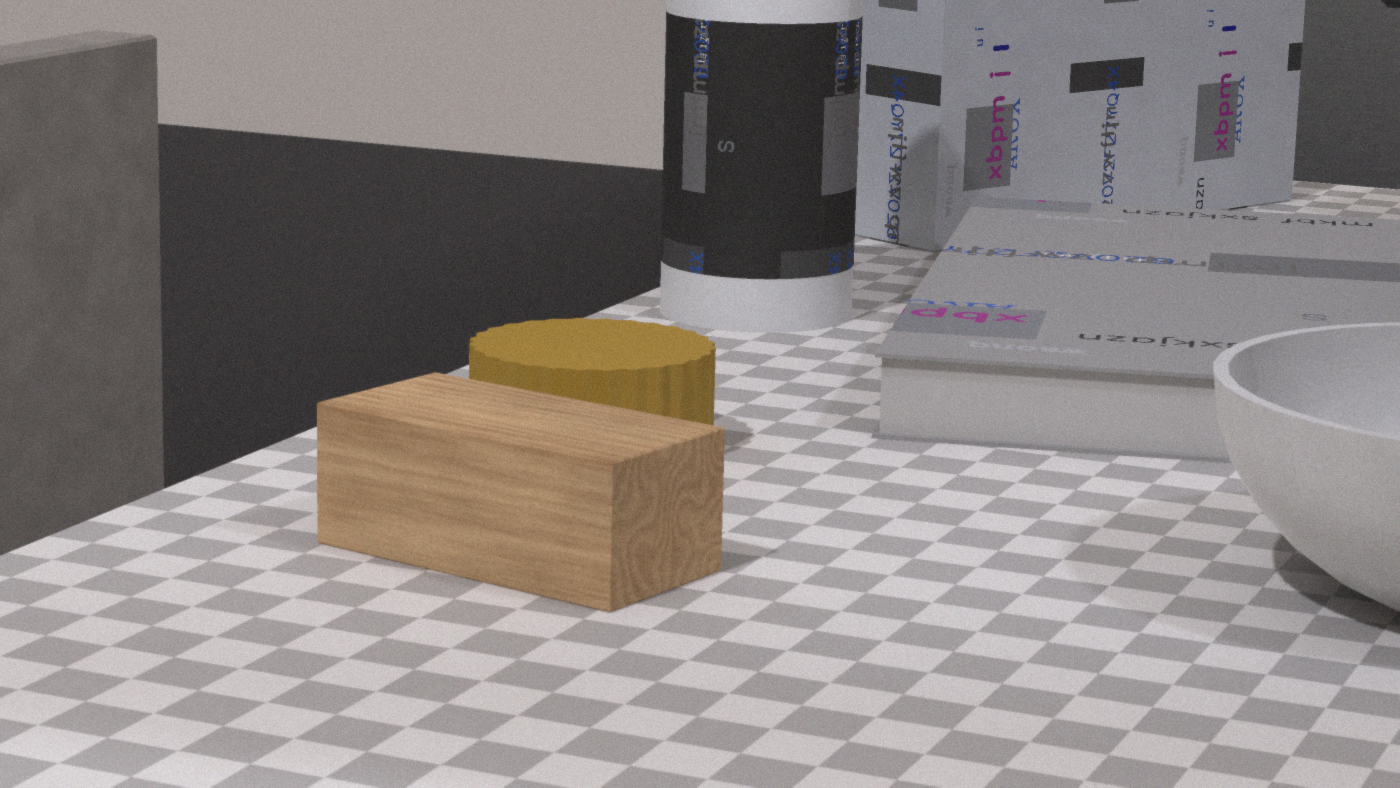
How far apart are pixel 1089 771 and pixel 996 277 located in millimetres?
329

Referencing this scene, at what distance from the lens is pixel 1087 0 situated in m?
1.000

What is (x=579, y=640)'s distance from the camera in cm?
57.4

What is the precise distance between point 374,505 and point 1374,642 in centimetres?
19.9

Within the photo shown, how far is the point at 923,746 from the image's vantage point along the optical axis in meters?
0.521

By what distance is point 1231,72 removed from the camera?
3.463ft

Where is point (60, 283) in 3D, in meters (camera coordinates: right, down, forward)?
(-0.652, -0.113, 3.129)

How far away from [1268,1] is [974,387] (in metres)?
0.383

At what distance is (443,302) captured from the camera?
4.607 meters

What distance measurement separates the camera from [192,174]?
5.715 metres

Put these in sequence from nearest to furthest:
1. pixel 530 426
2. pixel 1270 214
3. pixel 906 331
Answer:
pixel 530 426 → pixel 906 331 → pixel 1270 214

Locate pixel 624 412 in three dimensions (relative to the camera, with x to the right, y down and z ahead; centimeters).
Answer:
(-1.5, 0.4, 62.4)

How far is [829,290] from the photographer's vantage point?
0.856 metres

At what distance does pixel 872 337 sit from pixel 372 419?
0.256 metres

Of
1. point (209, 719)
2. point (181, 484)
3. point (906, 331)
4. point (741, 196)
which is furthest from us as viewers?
point (741, 196)

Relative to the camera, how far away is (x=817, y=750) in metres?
0.518

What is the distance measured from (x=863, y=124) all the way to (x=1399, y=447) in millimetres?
449

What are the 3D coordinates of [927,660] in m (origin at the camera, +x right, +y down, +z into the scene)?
(0.042, 0.049, 0.567)

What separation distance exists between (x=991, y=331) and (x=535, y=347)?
0.120 meters

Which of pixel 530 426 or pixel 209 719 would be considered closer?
pixel 209 719

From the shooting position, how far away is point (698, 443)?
60.7 cm

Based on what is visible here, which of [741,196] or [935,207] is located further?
[935,207]

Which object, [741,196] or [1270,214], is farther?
[1270,214]
